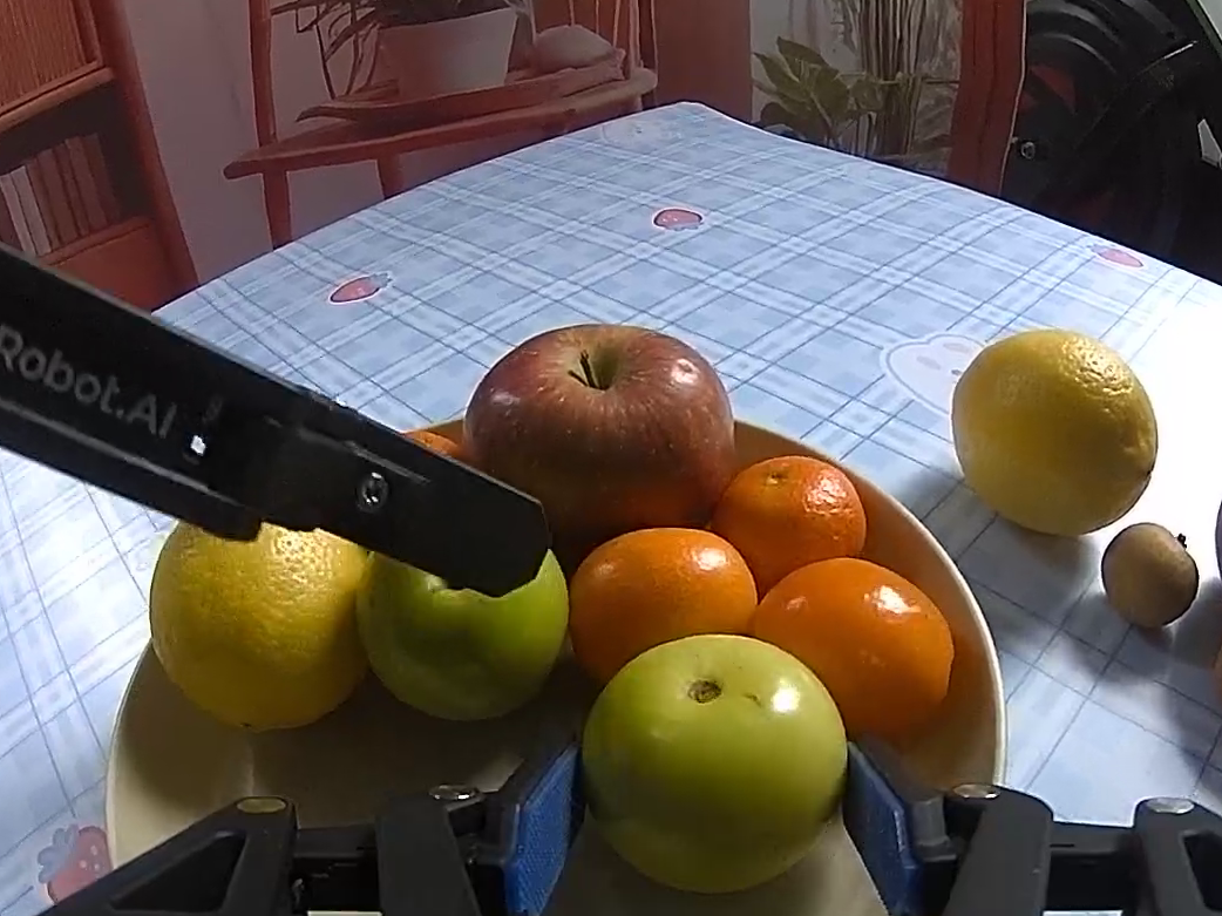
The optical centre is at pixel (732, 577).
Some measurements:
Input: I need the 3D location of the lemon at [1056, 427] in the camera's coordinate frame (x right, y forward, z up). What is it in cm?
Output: (8.8, 20.8, 2.8)
